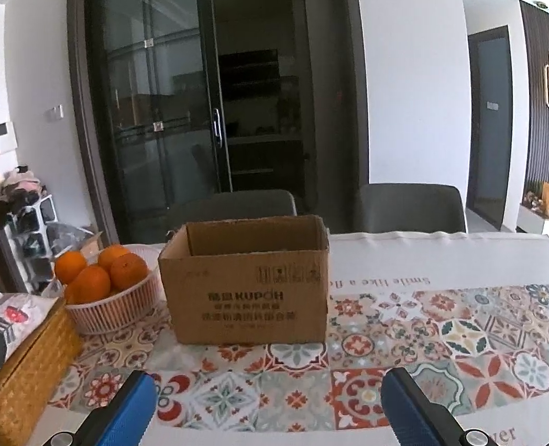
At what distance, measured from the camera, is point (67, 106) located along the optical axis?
5.008 ft

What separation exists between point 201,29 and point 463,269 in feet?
5.367

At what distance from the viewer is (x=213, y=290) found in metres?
0.426

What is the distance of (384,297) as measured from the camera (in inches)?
21.94

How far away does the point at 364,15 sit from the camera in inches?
52.46

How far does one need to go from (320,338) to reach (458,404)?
0.221 m

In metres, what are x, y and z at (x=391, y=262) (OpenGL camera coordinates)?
(0.262, -0.081, -0.686)

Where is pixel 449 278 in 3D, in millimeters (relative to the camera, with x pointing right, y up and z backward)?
(370, -102, -602)

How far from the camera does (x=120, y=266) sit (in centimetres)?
51.2

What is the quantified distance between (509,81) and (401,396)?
11.083 ft

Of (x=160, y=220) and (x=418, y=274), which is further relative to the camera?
(x=160, y=220)

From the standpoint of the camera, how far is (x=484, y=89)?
2684mm

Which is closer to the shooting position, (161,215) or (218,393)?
(218,393)

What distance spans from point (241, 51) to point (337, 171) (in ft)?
2.934

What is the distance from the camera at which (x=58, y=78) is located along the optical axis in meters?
1.465

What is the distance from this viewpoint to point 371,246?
30.13 inches

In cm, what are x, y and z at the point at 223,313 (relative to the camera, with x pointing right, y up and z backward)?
(-7.2, -12.7, -43.8)

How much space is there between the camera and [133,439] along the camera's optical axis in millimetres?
79

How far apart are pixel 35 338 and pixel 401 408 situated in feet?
1.589

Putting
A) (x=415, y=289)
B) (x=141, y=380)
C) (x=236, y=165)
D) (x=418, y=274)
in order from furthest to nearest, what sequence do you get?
1. (x=236, y=165)
2. (x=418, y=274)
3. (x=415, y=289)
4. (x=141, y=380)

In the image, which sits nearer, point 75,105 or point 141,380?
point 141,380

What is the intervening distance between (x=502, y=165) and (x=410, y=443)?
11.188 feet

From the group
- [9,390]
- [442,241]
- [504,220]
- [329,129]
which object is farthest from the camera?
[504,220]
